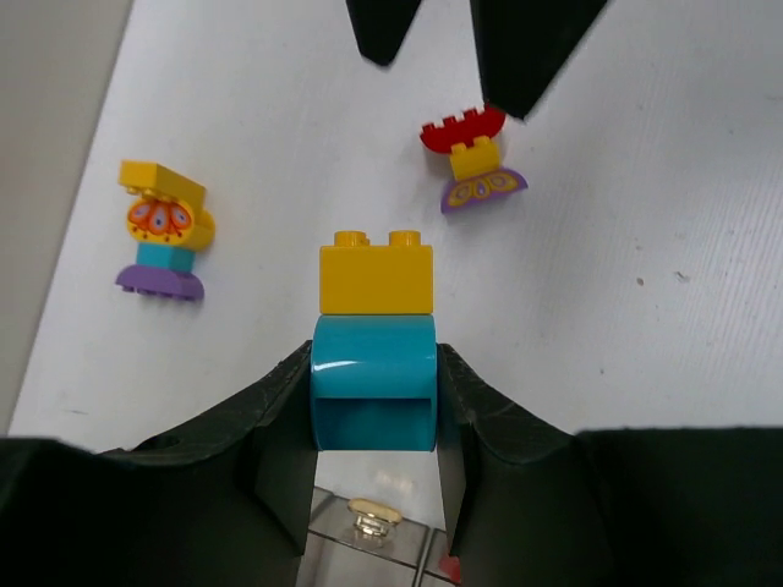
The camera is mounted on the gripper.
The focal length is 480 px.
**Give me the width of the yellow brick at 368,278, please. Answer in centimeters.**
I'd say 1.9 centimeters.

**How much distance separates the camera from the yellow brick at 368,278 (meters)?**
Roughly 0.135 meters.

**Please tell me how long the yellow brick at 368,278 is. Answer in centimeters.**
I'd guess 3.1 centimeters.

